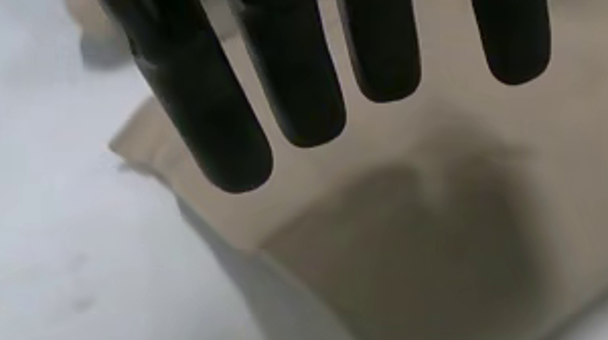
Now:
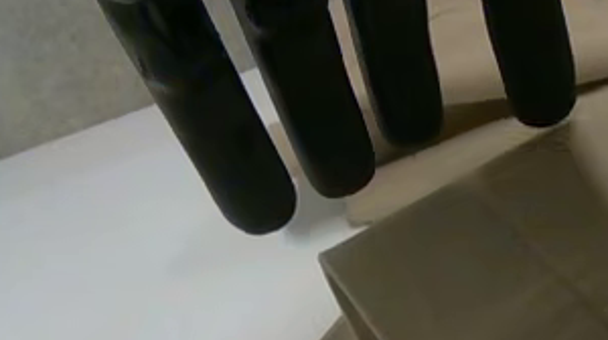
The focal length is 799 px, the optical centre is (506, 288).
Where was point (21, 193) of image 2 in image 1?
out of view
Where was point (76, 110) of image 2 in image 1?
out of view
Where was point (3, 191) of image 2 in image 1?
out of view
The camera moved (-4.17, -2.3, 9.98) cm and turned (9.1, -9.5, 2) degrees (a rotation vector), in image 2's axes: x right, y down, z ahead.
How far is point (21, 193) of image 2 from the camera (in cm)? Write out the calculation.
Same point in image 1: out of view, so can't triangulate
Depth: about 51.8 cm
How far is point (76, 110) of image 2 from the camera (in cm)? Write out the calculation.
Same point in image 1: out of view, so can't triangulate
Depth: about 63.7 cm
